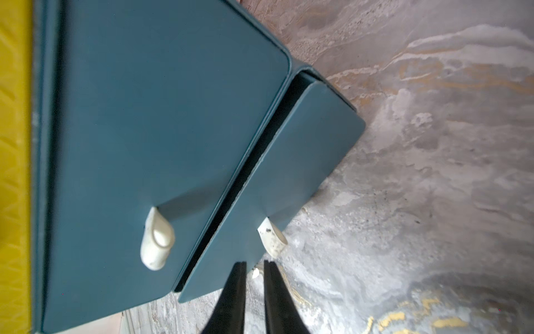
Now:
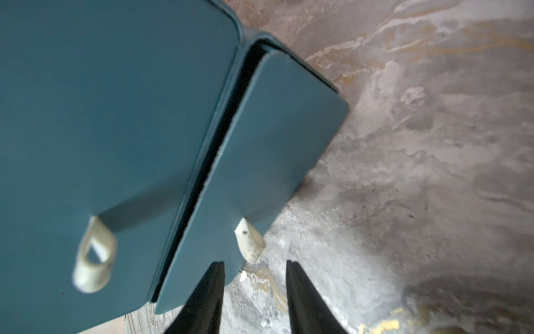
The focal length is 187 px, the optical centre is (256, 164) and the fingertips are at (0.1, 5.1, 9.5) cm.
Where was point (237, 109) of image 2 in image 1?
[281, 125]
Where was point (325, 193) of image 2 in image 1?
[340, 199]
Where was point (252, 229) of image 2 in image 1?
[275, 227]
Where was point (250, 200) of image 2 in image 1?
[275, 201]
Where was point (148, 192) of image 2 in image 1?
[196, 190]
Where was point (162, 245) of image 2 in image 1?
[194, 238]
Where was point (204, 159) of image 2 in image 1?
[244, 164]
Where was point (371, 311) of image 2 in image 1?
[379, 304]
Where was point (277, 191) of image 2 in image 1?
[298, 195]
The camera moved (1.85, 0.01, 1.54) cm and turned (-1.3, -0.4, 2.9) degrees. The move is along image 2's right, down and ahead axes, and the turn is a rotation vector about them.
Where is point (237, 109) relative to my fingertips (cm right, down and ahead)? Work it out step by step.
In image 1: (281, 125)
Lens distortion: small
Without the rotation = (281, 125) rotated by (1.3, 0.4, -2.9) degrees = (280, 119)
Shift in x = 280 - 237 = 43 px
Pixels from centre = 280 - 256 = 24 px
Depth = (focal length × move right - pixels from centre × move ahead) / shift = (187 × 1.85 - 24 × 1.54) / 43 = (345.95 - 36.96) / 43 = 308.99 / 43 = 7.2 cm
Right of the camera = (x - centre x) × depth / focal length = (237 - 256) × 7.2 / 187 = -0.7 cm
Down from the camera = (y - centre y) × depth / focal length = (109 - 164) × 7.2 / 187 = -2.1 cm
Offset = (right, down, depth) - fingertips = (-0.7, -2.1, 7.2) - (0.1, 5.1, 9.5) = (-0.8, -7.2, -2.3) cm
Is that point where the fingertips would close? no
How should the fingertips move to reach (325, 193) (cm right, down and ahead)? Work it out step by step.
In image 1: (340, 199)
Lens distortion: small
Without the rotation = (340, 199) rotated by (1.3, 0.4, -2.9) degrees = (343, 190)
Shift in x = 343 - 325 = 18 px
Pixels from centre = 343 - 256 = 87 px
Depth = (focal length × move right - pixels from centre × move ahead) / shift = (187 × 1.85 - 87 × 1.54) / 18 = (345.95 - 133.98) / 18 = 211.97 / 18 = 11.8 cm
Right of the camera = (x - centre x) × depth / focal length = (325 - 256) × 11.8 / 187 = 4.4 cm
Down from the camera = (y - centre y) × depth / focal length = (193 - 164) × 11.8 / 187 = 1.8 cm
Offset = (right, down, depth) - fingertips = (4.4, 1.8, 11.8) - (0.1, 5.1, 9.5) = (4.3, -3.3, 2.3) cm
Is that point where the fingertips would close? no
